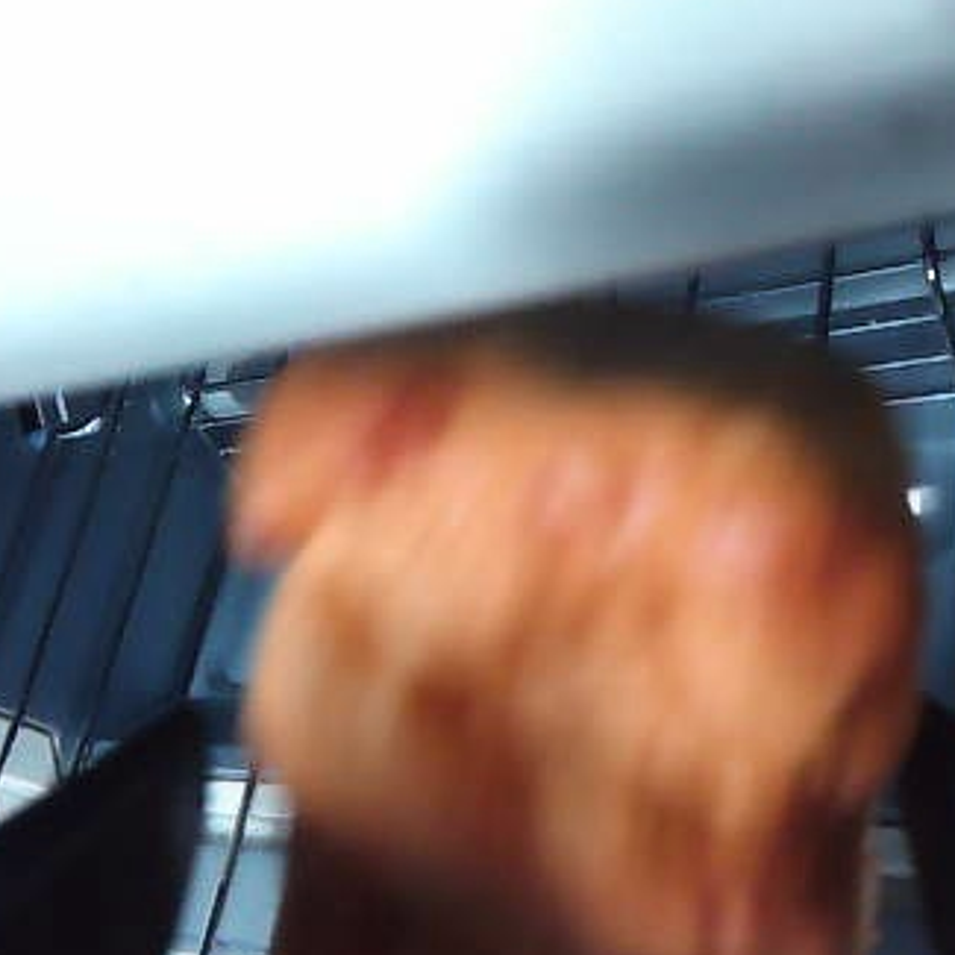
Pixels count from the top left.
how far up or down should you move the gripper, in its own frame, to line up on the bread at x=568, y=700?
19 millimetres up

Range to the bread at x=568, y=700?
~95 millimetres

